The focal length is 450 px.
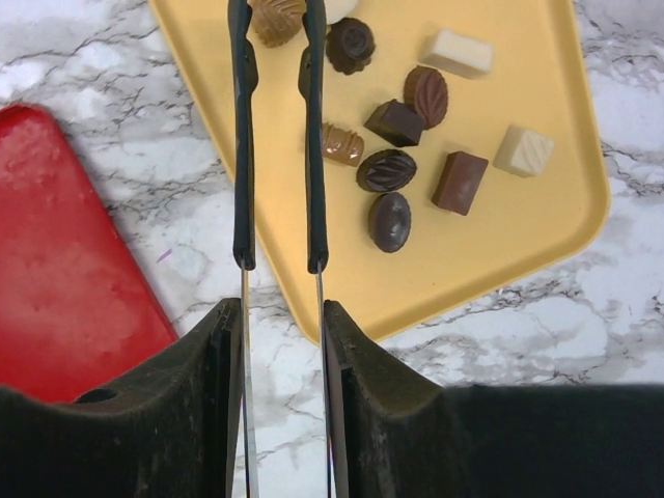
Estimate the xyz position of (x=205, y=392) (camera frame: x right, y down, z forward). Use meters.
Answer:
(-0.024, 0.027, 0.082)

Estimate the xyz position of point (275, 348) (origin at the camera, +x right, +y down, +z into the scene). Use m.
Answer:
(-0.039, 0.067, 0.304)

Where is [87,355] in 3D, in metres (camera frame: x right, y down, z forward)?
(-0.157, 0.069, 0.277)

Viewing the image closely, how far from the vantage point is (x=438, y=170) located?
0.955 feet

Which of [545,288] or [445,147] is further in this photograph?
[545,288]

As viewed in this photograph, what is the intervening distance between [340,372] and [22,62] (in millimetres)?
256

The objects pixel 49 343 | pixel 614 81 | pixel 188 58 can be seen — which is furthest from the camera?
pixel 614 81

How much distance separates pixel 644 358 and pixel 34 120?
0.46 meters

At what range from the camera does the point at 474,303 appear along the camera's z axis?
1.066 ft

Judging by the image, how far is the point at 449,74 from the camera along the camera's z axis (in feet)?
0.91

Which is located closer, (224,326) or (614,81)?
(224,326)

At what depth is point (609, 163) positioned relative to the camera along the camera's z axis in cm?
31.7

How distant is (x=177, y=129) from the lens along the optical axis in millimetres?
256

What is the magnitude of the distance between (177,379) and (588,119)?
0.30 m

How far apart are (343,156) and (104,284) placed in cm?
16.6

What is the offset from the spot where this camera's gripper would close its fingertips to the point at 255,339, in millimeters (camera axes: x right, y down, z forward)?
(-35, 41, 152)

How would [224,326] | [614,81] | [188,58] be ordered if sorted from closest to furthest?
[224,326]
[188,58]
[614,81]

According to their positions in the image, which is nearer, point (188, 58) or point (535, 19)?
point (188, 58)

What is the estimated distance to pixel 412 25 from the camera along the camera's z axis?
26.4cm

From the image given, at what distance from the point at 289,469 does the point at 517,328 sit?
19.8 cm

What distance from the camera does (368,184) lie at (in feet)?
0.89

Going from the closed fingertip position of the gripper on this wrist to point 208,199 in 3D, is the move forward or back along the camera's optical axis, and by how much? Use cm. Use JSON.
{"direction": "forward", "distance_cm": 12.1}

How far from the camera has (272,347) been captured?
30.4 cm

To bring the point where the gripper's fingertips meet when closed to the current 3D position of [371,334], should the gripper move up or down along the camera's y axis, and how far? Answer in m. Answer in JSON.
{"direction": "down", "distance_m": 0.039}

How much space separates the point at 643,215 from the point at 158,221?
13.08 inches

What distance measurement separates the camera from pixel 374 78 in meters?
0.27

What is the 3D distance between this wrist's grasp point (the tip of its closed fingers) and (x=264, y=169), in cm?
14.0
